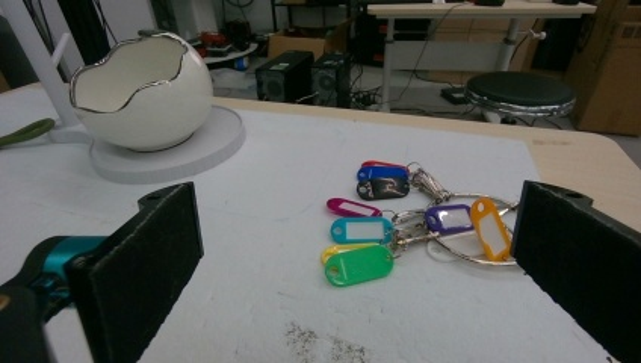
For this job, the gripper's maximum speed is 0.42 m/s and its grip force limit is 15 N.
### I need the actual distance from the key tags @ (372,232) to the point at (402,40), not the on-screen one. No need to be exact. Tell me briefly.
About 194 cm apart.

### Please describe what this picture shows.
A gripper's two dark jaws frame a white-topped table holding a bunch of colourful key tags on a metal ring and a white rounded bowl with a wavy rim, with a cluttered room behind.

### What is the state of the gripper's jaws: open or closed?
They are open.

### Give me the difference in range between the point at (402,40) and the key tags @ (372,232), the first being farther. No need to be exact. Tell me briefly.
168 cm behind.

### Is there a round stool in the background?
Yes, there is.

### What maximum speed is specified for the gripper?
0.42 m/s

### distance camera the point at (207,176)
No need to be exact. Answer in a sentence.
I'd estimate 33 cm.

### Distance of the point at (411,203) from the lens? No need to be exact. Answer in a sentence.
I'd estimate 28 cm.

